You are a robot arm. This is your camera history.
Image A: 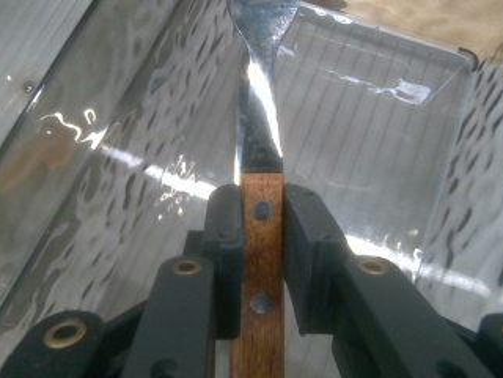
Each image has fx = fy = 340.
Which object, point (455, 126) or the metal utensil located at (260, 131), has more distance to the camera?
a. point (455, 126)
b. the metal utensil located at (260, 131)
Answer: a
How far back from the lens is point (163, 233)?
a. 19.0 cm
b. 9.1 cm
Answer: a
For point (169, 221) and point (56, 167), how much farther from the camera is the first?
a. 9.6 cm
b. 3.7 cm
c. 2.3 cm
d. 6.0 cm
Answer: b
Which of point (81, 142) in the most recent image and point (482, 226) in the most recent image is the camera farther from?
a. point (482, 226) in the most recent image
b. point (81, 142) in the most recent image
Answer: b
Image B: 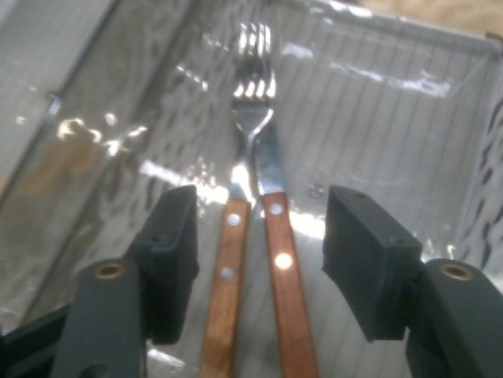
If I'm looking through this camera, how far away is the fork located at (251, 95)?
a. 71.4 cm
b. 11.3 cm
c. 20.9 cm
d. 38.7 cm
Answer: c
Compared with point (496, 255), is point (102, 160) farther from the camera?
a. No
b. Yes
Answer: b
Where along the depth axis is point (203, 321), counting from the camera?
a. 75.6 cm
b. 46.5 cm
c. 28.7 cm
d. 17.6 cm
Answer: d
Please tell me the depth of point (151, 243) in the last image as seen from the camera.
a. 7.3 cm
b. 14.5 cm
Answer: a
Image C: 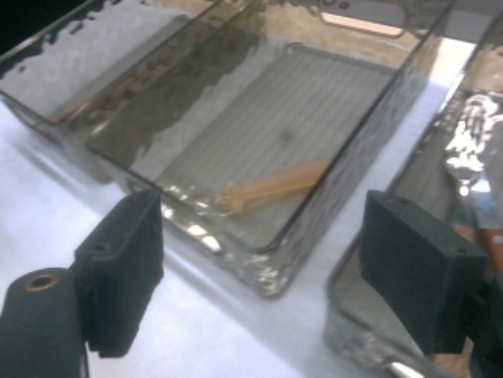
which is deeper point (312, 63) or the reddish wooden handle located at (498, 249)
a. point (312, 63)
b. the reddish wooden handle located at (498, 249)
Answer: a
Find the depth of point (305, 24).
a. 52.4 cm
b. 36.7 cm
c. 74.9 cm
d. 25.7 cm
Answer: b
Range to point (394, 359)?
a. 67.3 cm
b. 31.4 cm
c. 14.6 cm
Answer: c
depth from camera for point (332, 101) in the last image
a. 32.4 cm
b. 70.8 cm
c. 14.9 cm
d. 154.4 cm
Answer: a
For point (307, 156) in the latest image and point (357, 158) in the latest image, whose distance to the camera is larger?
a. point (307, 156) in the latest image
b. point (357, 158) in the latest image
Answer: a
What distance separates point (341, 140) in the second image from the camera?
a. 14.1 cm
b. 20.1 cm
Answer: b
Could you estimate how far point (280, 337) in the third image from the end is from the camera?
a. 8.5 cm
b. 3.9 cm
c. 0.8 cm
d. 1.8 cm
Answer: a
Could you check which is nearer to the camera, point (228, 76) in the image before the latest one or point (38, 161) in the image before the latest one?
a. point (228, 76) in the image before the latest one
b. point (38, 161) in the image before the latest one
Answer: b
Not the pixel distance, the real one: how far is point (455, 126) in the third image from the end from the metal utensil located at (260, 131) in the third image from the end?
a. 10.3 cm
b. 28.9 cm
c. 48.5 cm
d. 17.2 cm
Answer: d
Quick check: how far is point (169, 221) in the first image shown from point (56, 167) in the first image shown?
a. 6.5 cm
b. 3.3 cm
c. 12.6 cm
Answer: a
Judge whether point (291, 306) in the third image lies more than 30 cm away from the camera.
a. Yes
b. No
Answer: b
